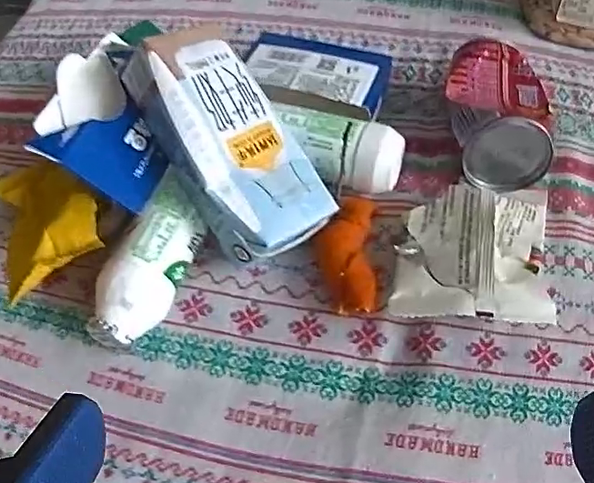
Say how much deeper the point at (x=411, y=56) sits than the point at (x=496, y=464). No need to be exact.

~15 cm.

Say how far the point at (x=362, y=412) is from the point at (x=583, y=250). No need to be exact.

~15 cm.

Does the point at (x=417, y=175) fall at a range of less than 14 cm from the camera? Reply YES or NO.

NO.

From where this photo was taken, how far away is the point at (x=583, y=250)? No need to be exact.

~27 cm.

4 cm — is the point at (x=65, y=426) closer than that to the camera? Reply YES or NO.

NO.

Work out how far the point at (x=362, y=412) is from the camera's viewpoint. No need to be exact.

~24 cm.

Can you tell how far the point at (x=440, y=29) is from the camera? No need to be exact.

~38 cm.

